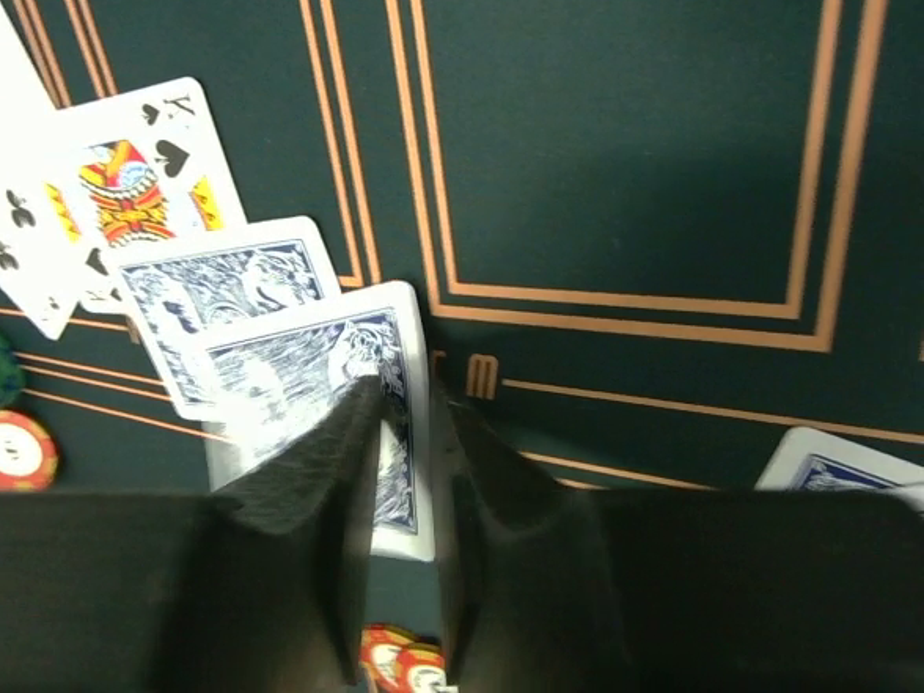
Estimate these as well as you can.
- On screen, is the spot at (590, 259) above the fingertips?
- Yes.
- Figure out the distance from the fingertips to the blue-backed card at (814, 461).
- 8.6 cm away.
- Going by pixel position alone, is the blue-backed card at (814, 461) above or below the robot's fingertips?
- The blue-backed card at (814, 461) appears below the robot's fingertips in the image.
